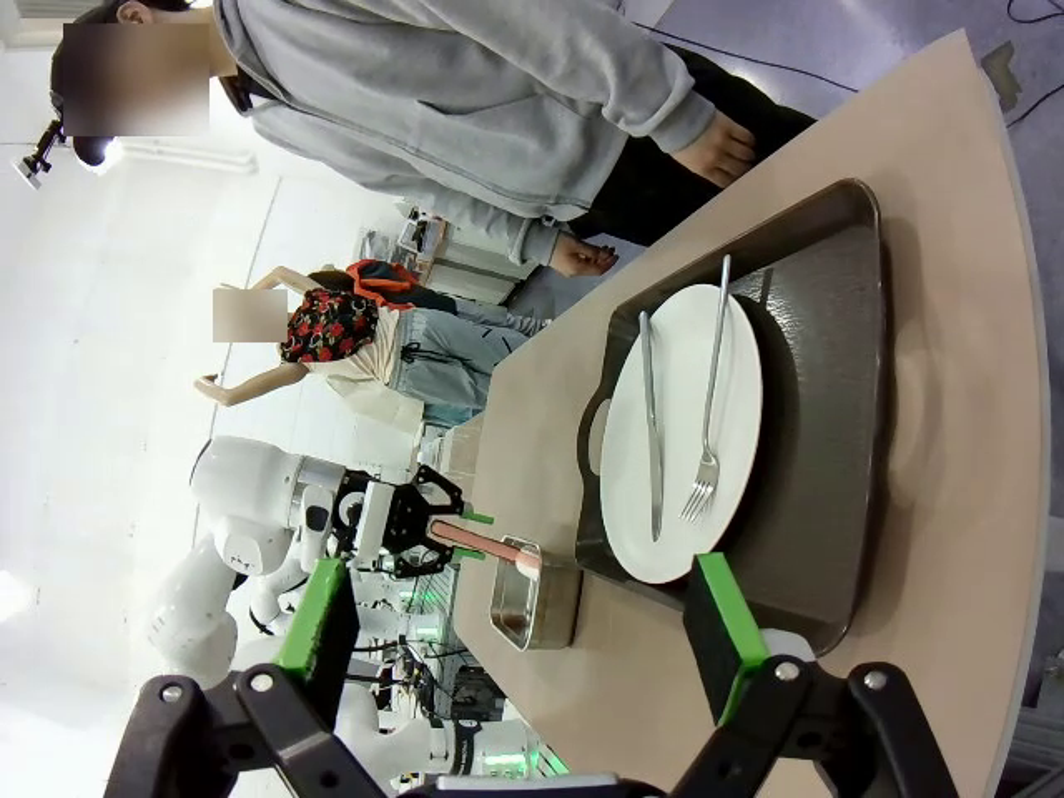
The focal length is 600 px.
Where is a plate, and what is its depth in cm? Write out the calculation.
Pixel: (685, 323)
Edges: (658, 582), (704, 285)
Span in the image = √((704 − 658)² + (582 − 285)²) = 301 px
Actual span ≈ 25.3 cm
Distance = focal length × actual span ÷ span in the image = 600 × 25.3 ÷ 301 = 50.4 cm
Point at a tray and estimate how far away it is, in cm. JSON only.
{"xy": [810, 286], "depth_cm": 38.7}
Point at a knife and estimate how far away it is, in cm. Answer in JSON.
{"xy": [644, 320], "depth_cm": 57.8}
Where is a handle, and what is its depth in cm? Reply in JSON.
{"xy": [725, 273], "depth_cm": 44.1}
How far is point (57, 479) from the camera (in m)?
3.381
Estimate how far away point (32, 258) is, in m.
3.304
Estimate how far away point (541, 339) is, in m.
1.042
